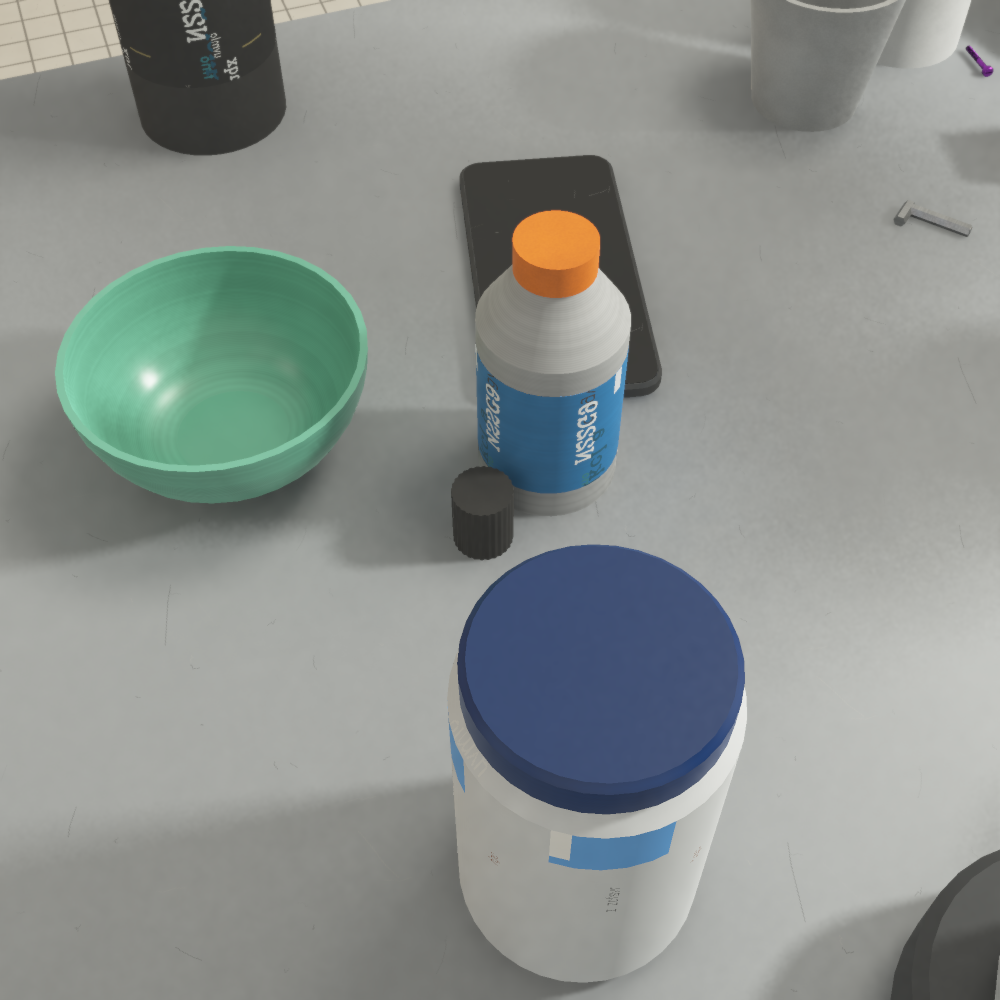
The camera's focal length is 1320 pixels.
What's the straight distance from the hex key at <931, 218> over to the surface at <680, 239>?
12.1 cm

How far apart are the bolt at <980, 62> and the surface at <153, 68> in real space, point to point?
43.1 cm

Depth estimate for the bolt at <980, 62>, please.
70.7 cm

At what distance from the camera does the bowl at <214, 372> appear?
56.8 cm

